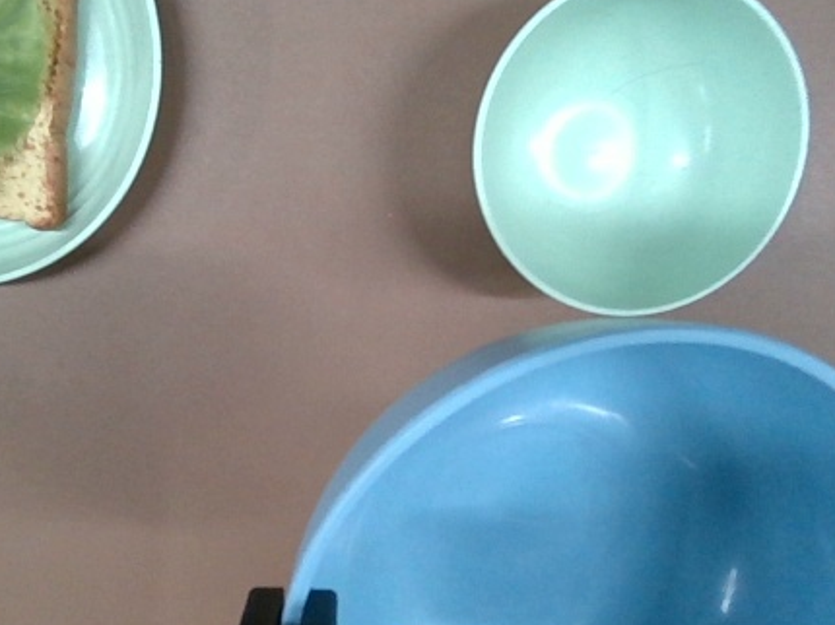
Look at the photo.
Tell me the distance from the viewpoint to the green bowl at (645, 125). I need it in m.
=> about 0.340 meters
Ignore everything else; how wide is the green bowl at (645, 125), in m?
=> about 0.134 meters
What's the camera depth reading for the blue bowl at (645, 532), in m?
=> about 0.195 meters
